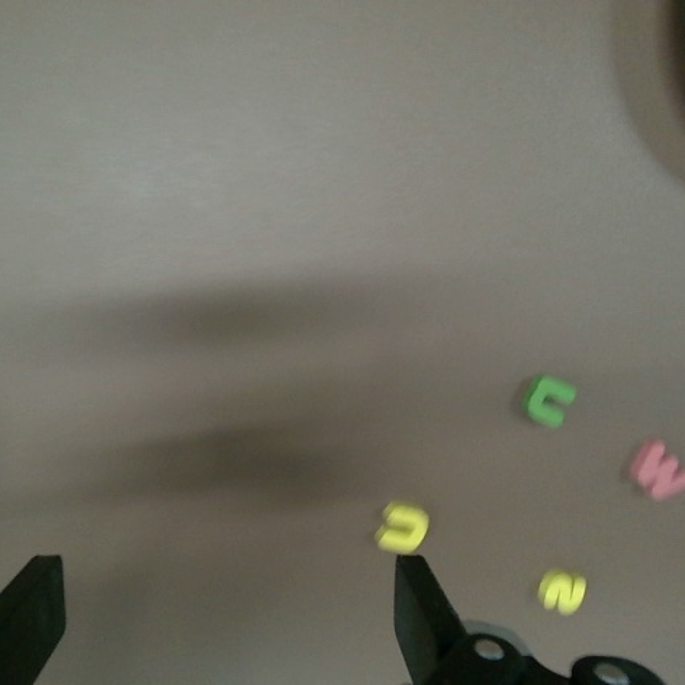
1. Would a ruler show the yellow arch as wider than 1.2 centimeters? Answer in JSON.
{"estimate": true}
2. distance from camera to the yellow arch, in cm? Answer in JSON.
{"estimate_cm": 32.0}
